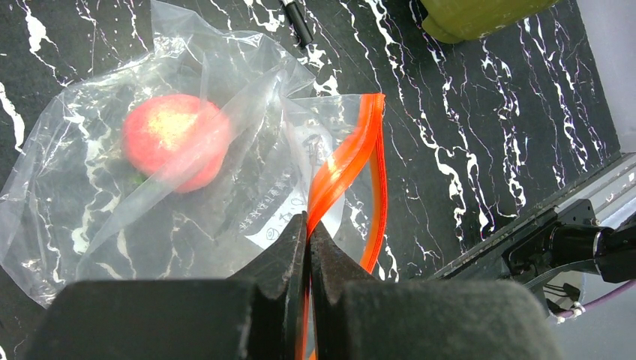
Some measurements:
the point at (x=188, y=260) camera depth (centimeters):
27.6
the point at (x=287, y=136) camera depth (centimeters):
31.6
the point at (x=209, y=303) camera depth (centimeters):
3.3
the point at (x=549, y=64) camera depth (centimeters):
48.2
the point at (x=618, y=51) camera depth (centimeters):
52.5
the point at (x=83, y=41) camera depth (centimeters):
25.5
